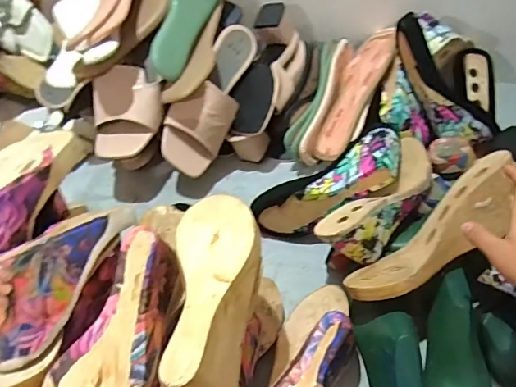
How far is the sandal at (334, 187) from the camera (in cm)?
63.9
